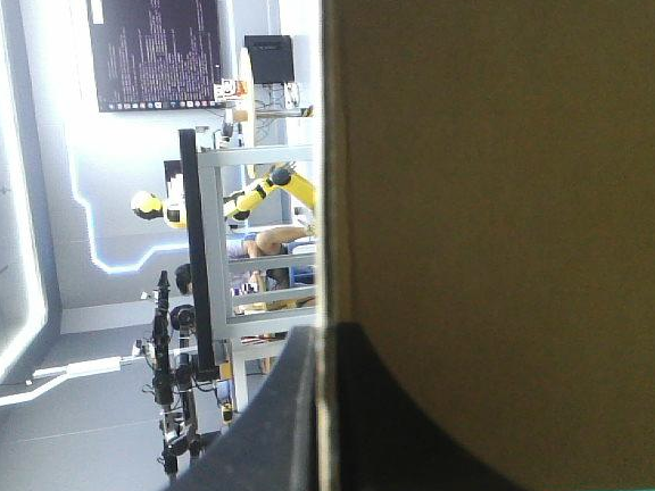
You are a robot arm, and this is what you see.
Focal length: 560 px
What's the distance from my viewpoint to pixel (46, 188), in feet? Number only.
15.3
Estimate the camera's range to pixel (322, 352). Answer in feet. Number only.
0.3
Tell me whether pixel (445, 467) is closer to the camera than pixel (148, 13). (yes/no)
Yes
depth of pixel (63, 274)
Answer in feet. Number only.
16.0
Find the depth of pixel (76, 188). Answer in feet. Number only.
15.4
Give me the depth of pixel (91, 179). Answer in feet. Number only.
15.4
